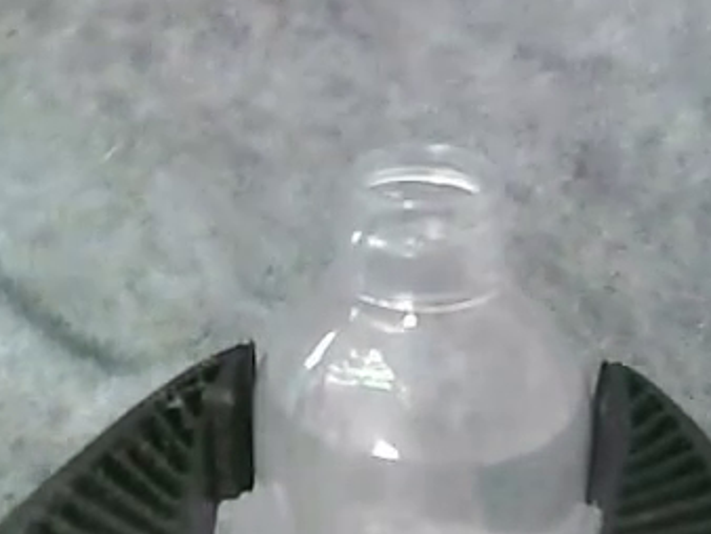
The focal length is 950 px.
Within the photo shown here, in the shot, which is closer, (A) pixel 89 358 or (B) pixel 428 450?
(B) pixel 428 450

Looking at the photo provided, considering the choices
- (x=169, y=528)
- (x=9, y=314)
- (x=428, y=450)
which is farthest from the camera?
(x=9, y=314)

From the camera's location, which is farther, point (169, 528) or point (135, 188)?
point (135, 188)

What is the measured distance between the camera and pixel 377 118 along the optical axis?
206 millimetres

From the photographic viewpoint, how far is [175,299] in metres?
0.200

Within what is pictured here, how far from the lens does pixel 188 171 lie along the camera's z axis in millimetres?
202

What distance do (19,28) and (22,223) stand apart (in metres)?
0.041

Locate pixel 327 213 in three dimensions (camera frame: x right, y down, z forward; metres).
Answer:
(-0.006, -0.012, 0.204)

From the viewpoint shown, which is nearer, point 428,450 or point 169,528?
point 169,528

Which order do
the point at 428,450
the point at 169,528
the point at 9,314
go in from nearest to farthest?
the point at 169,528 → the point at 428,450 → the point at 9,314

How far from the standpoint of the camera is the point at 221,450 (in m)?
0.118

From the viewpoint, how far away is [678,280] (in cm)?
21.1

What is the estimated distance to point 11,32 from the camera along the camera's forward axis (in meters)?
0.199

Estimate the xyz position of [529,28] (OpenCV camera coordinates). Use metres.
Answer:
(0.039, -0.054, 0.211)

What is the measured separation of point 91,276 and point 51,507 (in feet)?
0.346

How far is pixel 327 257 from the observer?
204 mm

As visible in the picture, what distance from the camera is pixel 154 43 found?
20.2 cm

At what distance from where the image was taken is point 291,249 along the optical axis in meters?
0.203

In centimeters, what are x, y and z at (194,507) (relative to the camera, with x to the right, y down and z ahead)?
(-1.8, 2.6, 10.5)

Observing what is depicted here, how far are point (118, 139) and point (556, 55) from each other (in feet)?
0.322

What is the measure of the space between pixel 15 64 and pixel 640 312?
0.475ft

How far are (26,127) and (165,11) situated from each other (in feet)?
0.125

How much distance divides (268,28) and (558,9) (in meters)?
0.066
